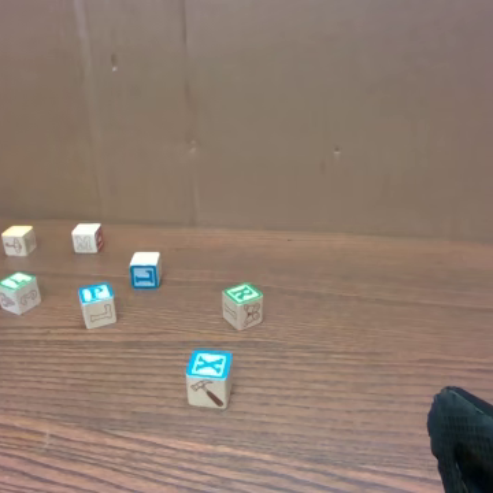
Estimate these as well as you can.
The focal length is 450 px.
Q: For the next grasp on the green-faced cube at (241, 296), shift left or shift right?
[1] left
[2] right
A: 2
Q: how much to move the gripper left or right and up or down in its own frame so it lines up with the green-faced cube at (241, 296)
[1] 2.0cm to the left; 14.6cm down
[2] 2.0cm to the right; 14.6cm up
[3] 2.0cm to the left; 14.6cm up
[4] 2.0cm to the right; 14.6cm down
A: 4
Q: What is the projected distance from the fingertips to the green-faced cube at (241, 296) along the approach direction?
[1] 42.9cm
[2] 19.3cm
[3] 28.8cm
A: 3
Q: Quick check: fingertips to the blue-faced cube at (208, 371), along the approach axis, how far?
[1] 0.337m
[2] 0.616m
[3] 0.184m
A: 3
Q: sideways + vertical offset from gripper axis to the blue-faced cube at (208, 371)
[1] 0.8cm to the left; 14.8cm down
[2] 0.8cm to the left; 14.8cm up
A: 1
